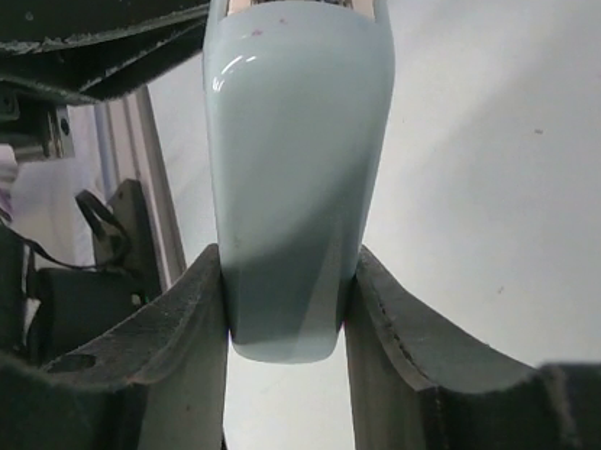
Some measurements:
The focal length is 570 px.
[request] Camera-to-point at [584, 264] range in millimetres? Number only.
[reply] 178
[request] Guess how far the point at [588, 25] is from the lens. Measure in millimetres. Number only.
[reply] 186
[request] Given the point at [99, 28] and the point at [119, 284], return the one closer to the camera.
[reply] point at [99, 28]
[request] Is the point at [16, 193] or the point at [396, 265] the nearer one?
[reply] point at [396, 265]
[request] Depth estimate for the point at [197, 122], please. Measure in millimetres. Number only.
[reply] 371
